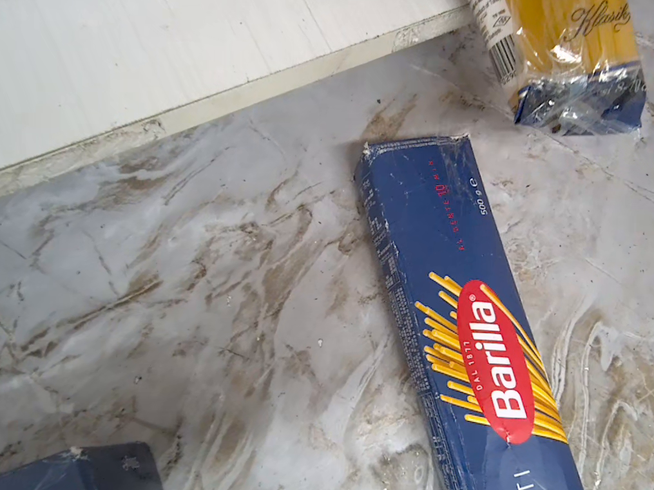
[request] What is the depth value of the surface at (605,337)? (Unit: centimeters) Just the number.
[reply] 26.8
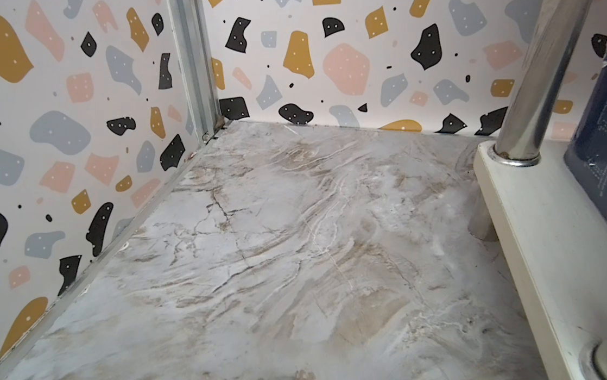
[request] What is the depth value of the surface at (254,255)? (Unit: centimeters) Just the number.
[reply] 29.3
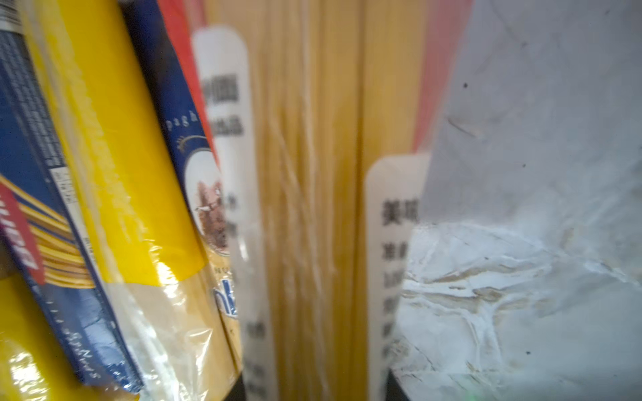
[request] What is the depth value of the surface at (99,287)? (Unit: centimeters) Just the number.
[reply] 14.8
